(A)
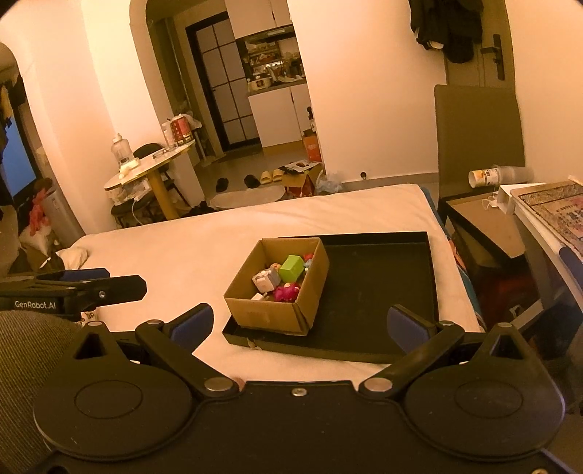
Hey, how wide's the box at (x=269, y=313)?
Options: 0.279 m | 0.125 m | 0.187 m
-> 0.187 m
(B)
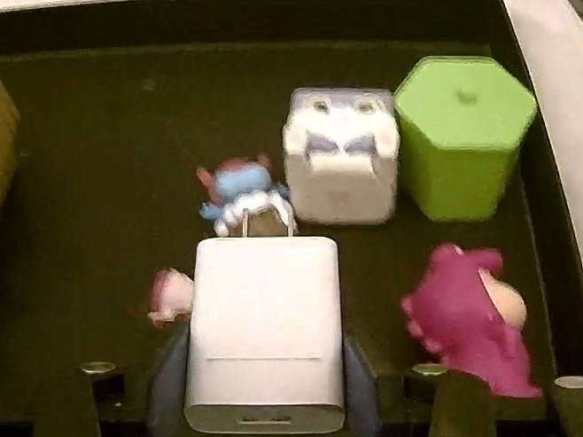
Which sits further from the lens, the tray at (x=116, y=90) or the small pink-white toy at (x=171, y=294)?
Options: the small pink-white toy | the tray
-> the tray
